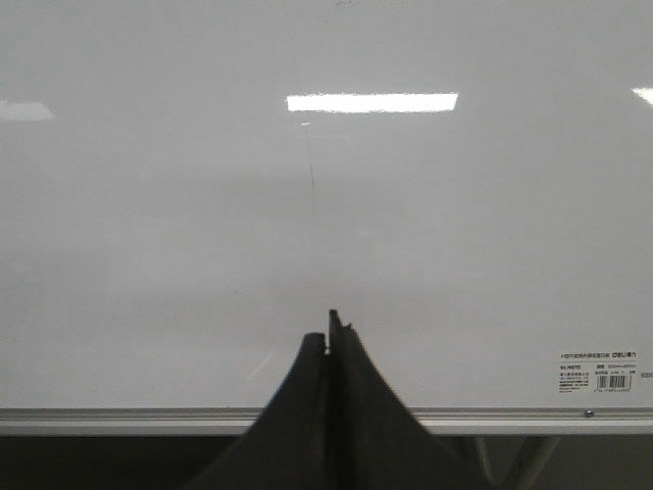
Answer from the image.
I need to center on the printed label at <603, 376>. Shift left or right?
right
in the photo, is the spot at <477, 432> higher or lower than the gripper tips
lower
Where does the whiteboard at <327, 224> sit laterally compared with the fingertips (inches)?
left 0.1
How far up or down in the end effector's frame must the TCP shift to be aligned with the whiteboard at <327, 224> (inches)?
down 1.2
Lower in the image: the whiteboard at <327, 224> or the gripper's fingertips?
the gripper's fingertips
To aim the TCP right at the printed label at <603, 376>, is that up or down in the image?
down
